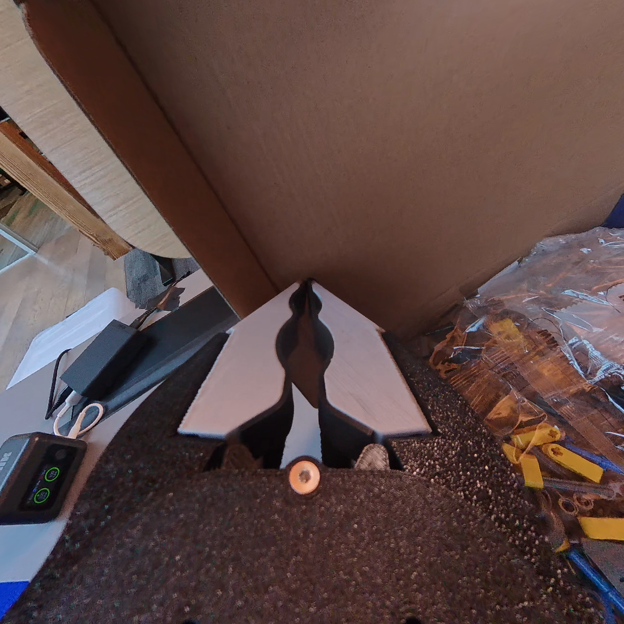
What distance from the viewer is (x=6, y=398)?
0.408 metres

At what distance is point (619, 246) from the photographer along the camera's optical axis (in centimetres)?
18.4

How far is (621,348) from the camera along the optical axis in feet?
0.500

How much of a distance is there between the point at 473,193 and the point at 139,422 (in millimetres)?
192

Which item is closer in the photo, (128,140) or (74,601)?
(74,601)

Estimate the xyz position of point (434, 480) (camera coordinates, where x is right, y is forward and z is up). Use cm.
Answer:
(2.6, 5.5, -3.5)

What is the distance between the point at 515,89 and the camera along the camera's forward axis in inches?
5.12

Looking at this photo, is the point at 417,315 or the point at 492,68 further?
the point at 417,315

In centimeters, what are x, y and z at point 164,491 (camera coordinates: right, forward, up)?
(-2.9, 5.2, -3.6)

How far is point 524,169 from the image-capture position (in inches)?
6.29

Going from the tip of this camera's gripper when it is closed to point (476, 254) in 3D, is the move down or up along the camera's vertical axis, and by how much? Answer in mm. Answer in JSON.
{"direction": "up", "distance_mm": 27}

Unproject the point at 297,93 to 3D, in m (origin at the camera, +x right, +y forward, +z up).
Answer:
(-0.006, 0.100, 0.083)

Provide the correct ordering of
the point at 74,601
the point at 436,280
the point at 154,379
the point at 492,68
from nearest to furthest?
the point at 74,601 < the point at 492,68 < the point at 436,280 < the point at 154,379

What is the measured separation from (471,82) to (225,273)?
142mm

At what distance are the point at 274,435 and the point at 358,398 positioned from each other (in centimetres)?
2.5

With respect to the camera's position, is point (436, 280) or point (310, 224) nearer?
point (310, 224)

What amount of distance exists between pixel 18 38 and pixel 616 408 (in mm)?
375

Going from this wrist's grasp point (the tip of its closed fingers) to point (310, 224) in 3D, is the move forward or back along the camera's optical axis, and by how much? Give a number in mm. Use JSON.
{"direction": "back", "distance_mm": 26}

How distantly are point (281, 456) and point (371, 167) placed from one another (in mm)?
233

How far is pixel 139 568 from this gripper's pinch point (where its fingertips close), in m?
0.127

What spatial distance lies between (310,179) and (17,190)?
298.76 inches

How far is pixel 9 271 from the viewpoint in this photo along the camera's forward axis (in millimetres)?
2825

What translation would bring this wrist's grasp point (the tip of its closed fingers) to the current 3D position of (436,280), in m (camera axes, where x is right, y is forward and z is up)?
(0.089, 0.034, 0.008)

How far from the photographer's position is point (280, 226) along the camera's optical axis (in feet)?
0.402

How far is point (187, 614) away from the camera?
0.037 metres

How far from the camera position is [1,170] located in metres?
4.803

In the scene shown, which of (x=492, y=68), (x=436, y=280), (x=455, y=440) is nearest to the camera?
(x=455, y=440)
